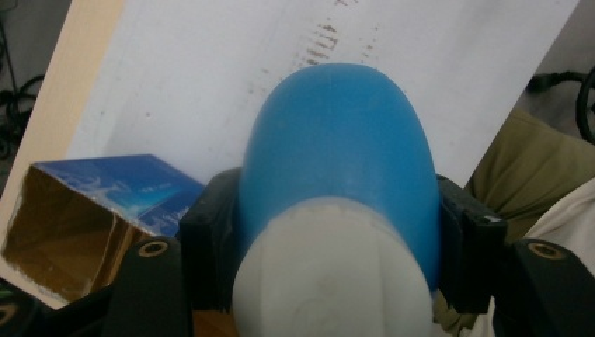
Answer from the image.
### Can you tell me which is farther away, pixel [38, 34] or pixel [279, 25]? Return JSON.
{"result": "pixel [38, 34]"}

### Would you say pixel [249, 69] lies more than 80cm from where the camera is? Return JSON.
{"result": false}

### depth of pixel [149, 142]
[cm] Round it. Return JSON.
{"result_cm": 42}

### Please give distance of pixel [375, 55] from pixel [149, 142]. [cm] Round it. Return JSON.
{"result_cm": 32}

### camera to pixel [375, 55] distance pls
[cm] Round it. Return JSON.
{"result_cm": 37}

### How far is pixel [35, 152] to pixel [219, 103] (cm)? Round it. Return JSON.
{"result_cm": 31}

